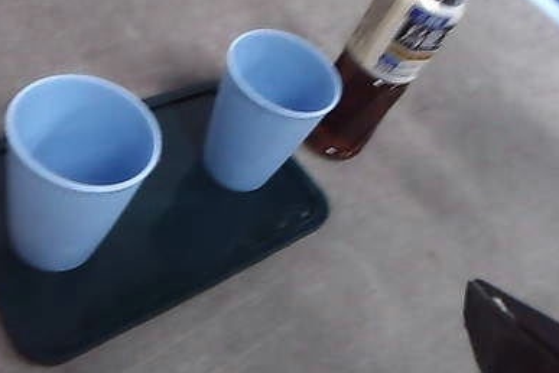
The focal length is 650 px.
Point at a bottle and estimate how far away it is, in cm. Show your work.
Position in the image: (419, 3)
Edges: (359, 21), (425, 63)
Span in the image = √((425 − 359)² + (63 − 21)²) = 78 px
Physical span ≈ 5.9 cm
Depth = focal length × physical span / span in the image = 650 × 5.9 / 78 = 49.2 cm
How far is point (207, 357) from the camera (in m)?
0.421
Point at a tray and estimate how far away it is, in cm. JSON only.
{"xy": [188, 232], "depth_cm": 47.3}
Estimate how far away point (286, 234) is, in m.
0.500
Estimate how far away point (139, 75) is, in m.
0.564
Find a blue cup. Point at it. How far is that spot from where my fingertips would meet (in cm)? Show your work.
Where the fingertips would meet: pixel (231, 303), depth ≈ 12.3 cm
Blue cup: pixel (81, 136), depth ≈ 40.8 cm
Ahead = object depth − fingertip depth = 40.8 − 12.3 = 28.5 cm
Right of the fingertips ≈ -9.1 cm
Down from the fingertips ≈ -3.6 cm
Straight-line distance = √(ahead² + right² + down²) = √(28.5² + (-9.1)² + (-3.6)²) = 30.1 cm
